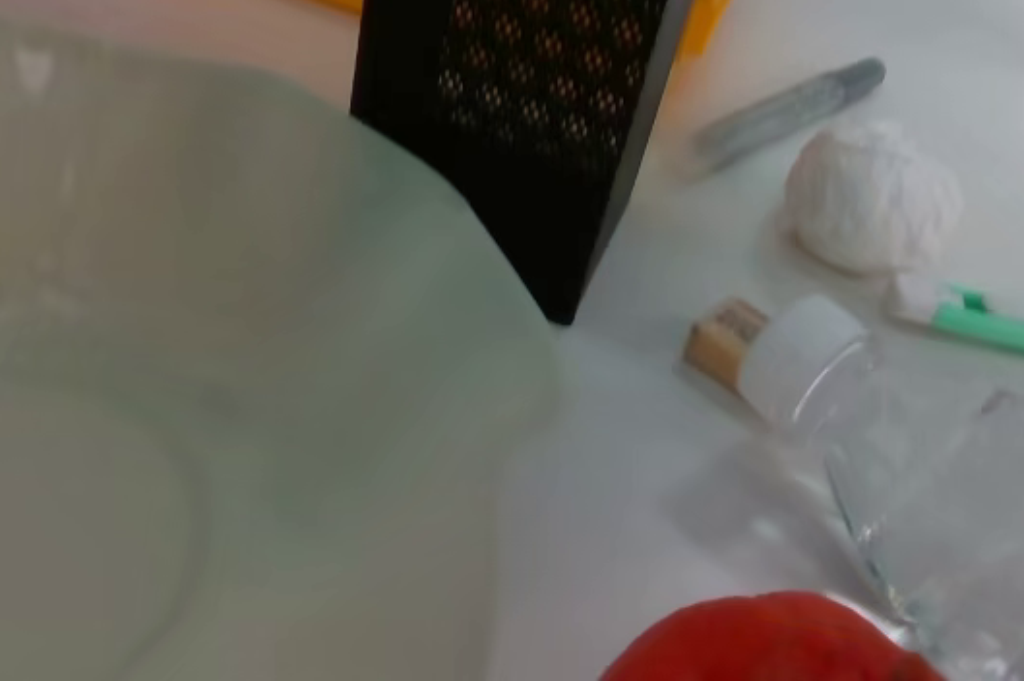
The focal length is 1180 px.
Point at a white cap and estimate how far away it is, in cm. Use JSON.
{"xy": [784, 366], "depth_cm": 27.1}
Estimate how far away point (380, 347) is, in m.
0.265
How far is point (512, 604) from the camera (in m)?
0.248
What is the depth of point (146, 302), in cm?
28.0
